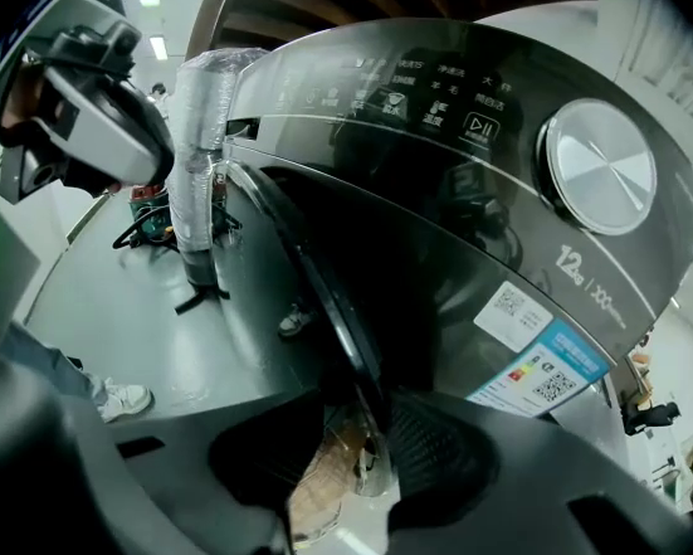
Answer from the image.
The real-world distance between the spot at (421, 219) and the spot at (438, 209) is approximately one centimetre.
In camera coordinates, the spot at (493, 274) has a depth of nine centimetres.
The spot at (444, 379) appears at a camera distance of twelve centimetres.
